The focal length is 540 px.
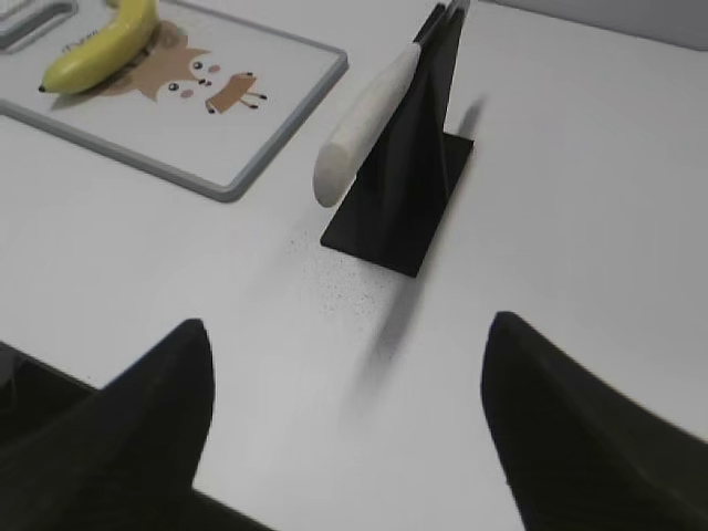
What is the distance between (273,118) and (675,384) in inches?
14.65

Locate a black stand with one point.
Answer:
[404, 210]

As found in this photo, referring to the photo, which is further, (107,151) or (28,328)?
(107,151)

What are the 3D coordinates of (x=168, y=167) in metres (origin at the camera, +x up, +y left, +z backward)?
(0.064, 0.155, -0.451)

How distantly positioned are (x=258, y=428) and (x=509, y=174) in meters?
0.287

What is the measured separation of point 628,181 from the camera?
1.498ft

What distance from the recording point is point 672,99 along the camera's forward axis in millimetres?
524

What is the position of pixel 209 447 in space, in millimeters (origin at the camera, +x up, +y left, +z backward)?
(-119, 86, -322)

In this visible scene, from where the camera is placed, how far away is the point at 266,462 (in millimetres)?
317

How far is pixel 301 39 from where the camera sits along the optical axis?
22.33 inches

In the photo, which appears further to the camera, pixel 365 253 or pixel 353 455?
pixel 365 253

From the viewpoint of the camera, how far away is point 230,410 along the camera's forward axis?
33.5 centimetres

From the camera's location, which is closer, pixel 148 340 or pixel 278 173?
pixel 148 340

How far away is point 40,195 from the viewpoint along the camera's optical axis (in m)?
0.439

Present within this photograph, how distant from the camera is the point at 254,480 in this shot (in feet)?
1.021

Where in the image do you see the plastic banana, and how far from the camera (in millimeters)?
(102, 48), 502 millimeters

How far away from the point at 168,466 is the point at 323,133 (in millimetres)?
421

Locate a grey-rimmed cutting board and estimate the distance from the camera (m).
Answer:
(238, 183), 0.439 m

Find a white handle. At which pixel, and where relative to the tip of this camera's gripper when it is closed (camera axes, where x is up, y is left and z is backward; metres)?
(360, 122), offset (0.087, -0.003, -0.153)

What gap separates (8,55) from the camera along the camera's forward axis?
54.7 cm

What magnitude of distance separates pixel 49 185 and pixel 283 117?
20.1cm
